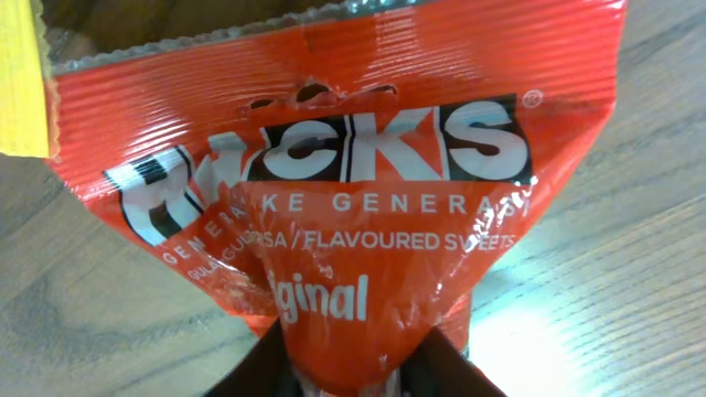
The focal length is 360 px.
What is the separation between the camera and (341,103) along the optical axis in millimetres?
79

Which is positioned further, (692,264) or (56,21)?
(692,264)

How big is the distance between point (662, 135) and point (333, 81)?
0.088 metres

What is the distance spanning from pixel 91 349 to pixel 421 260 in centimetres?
13.7

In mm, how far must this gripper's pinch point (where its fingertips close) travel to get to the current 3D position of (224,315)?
53

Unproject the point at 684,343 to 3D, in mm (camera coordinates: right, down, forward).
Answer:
(127, 56, 135)

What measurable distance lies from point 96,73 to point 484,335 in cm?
14.0

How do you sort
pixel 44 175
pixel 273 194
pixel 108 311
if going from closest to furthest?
pixel 273 194, pixel 44 175, pixel 108 311

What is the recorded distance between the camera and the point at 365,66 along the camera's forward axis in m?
0.075

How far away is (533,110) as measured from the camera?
77 millimetres

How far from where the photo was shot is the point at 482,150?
0.236 ft

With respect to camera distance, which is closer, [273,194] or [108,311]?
[273,194]

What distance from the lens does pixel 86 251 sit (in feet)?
0.362

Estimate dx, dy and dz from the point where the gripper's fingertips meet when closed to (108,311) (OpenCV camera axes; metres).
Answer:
(-0.084, 0.005, 0.028)

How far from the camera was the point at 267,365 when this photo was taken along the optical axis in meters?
0.064

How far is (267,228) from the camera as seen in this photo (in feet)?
0.232

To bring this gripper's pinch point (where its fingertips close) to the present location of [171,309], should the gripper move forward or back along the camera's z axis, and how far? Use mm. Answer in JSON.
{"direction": "forward", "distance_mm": 28}

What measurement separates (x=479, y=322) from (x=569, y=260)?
0.037 metres

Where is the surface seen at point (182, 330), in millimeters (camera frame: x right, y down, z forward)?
(-60, 48, 128)

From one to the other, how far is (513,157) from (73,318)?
0.149m

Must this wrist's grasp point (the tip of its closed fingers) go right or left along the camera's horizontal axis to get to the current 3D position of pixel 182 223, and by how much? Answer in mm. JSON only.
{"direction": "left", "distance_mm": 36}

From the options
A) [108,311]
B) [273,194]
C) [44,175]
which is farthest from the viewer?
[108,311]

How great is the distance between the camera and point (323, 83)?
0.077m

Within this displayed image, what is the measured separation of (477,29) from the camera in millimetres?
70

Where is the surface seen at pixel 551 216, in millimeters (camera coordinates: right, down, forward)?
(60, 6, 106)

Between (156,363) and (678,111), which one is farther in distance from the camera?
(156,363)

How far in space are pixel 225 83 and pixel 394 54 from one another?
3.6cm
